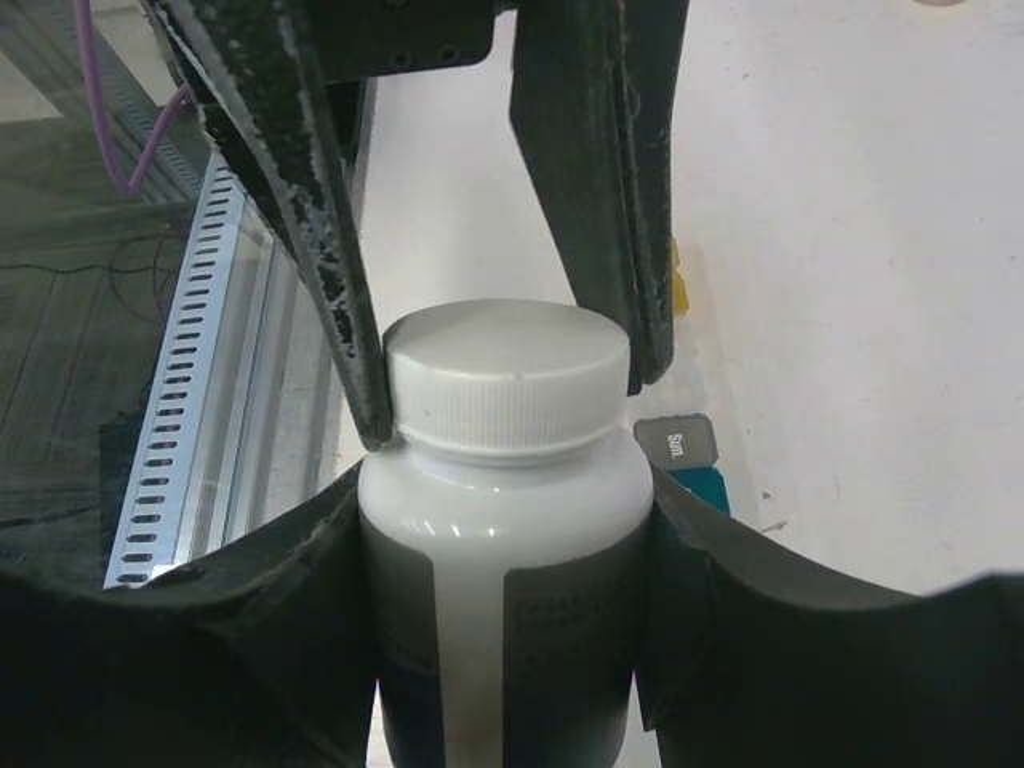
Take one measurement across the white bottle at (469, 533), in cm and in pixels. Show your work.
Physical size ~ 4.5 cm
Edges: (365, 533), (644, 533)
Size in pixels = 644 - 365 = 279 px
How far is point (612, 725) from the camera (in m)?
0.11
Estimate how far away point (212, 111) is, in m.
0.12
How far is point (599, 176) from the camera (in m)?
0.09
